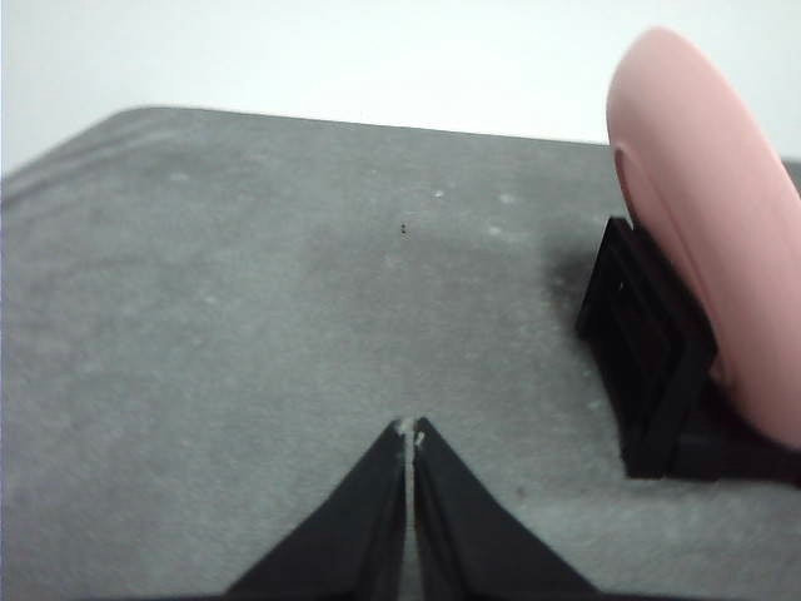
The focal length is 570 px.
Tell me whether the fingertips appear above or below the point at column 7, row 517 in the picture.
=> above
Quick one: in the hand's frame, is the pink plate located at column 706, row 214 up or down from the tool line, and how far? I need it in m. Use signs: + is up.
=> 0.030
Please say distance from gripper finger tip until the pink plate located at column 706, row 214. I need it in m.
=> 0.136
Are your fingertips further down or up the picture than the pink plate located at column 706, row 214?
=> down
